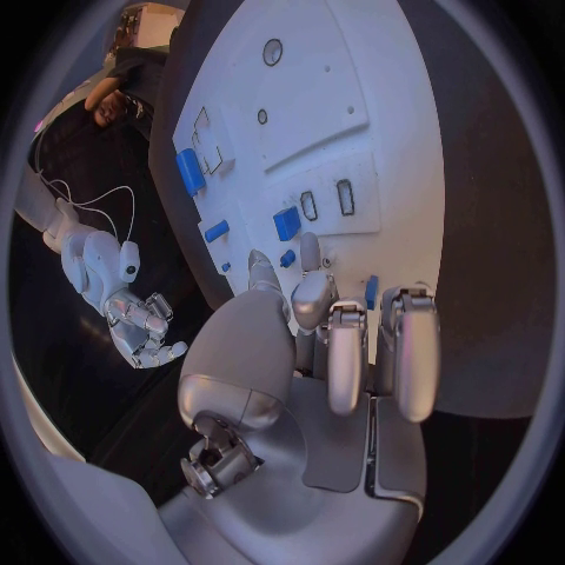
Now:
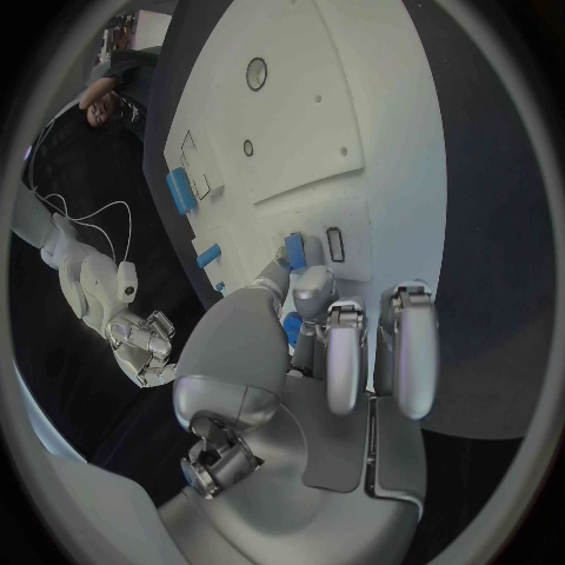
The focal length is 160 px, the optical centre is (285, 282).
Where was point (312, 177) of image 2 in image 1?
[322, 135]
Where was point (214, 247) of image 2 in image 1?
[222, 224]
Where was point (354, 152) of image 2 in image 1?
[360, 109]
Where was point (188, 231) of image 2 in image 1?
[194, 214]
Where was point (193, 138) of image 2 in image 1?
[207, 113]
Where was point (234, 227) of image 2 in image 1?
[243, 200]
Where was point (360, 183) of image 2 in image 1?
[366, 138]
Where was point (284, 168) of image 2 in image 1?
[296, 131]
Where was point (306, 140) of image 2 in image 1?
[317, 103]
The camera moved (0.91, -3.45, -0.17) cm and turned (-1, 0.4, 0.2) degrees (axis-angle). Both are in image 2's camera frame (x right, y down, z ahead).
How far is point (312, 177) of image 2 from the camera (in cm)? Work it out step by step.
In image 1: (322, 135)
Lens distortion: too large to triangulate
Depth by eye: about 10.3 cm
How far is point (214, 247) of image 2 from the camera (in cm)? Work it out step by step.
In image 1: (222, 224)
Lens distortion: too large to triangulate
Depth by eye: about 22.5 cm
